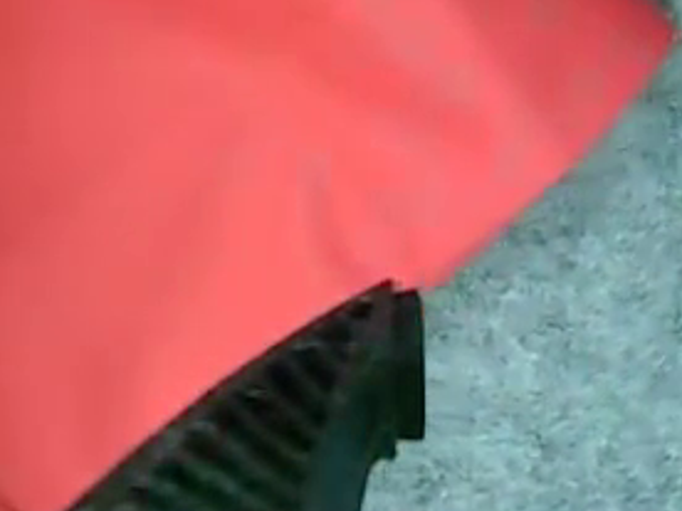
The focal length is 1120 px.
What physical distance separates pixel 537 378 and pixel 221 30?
9.0 cm

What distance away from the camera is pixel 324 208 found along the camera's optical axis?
20.1 centimetres

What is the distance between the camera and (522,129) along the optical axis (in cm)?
17.7

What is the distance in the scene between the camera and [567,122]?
17.5cm

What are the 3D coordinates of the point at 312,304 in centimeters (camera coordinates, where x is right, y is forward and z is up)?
(-0.5, 21.1, -0.9)

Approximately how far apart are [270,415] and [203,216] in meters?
0.10

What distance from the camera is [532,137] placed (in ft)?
0.58

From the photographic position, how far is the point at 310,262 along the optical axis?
0.678ft

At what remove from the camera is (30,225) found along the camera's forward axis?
0.22 m

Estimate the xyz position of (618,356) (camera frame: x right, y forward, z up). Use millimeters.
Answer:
(53, 213, -20)

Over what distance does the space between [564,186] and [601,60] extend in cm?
3.1

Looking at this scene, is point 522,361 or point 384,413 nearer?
point 384,413

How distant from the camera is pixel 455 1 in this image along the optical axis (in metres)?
0.17

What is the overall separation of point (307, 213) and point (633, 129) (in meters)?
0.06

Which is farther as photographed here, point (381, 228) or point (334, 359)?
point (381, 228)

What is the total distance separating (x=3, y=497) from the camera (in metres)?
0.25

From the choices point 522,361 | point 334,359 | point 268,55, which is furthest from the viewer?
point 522,361

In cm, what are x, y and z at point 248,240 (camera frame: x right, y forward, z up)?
(-1.7, 20.8, 0.3)

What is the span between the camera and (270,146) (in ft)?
0.65

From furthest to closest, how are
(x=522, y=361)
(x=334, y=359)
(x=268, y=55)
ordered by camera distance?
1. (x=522, y=361)
2. (x=268, y=55)
3. (x=334, y=359)

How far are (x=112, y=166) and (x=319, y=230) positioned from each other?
39 mm

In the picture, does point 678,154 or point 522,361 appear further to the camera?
point 522,361
